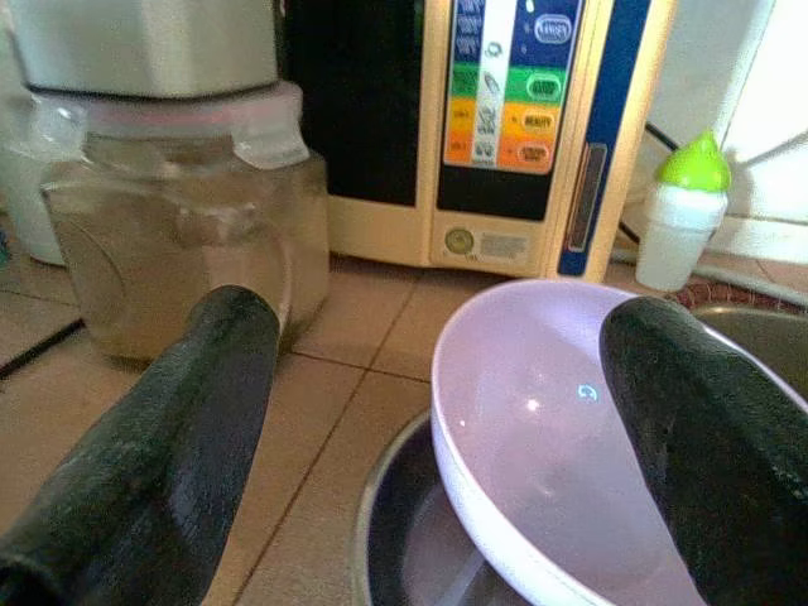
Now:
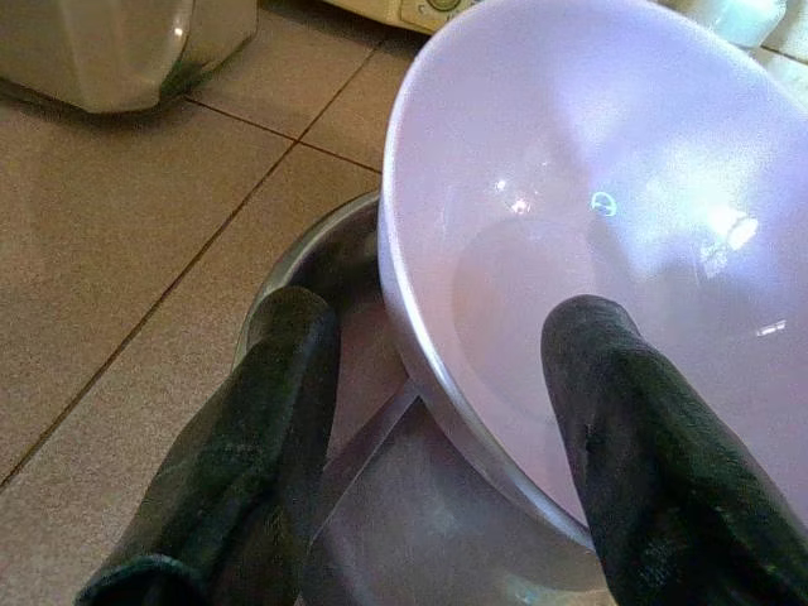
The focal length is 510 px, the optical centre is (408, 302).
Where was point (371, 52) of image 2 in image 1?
[413, 286]
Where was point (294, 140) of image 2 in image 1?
[365, 369]
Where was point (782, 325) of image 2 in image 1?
hidden
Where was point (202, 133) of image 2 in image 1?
[300, 375]
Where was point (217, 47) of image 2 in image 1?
[306, 314]
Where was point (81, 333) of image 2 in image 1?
[237, 543]
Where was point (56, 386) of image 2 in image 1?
[225, 586]
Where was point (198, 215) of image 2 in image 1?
[305, 440]
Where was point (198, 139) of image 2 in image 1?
[298, 381]
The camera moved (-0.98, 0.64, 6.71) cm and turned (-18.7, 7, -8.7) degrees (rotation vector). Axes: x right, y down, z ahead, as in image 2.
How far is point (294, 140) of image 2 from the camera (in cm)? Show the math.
Match in image 1: (365, 369)
Lens distortion: small
Corrected for the turn = (365, 369) rotated by (18.7, -7, 8.7) degrees = (303, 188)
Disparity in y = 188 - 140 = 48 px
Pixels from centre = 188 - 302 = -114 px
Depth = (focal length * move down - pixels from centre * move ahead) / disparity = (510 * 0.64 - (-114) * 6.71) / 48 = (326.4 - (-764.94)) / 48 = 1091.34 / 48 = 22.7 cm
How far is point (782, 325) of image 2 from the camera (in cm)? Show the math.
Match in image 1: hidden, so can't triangulate
Depth: about 15.2 cm
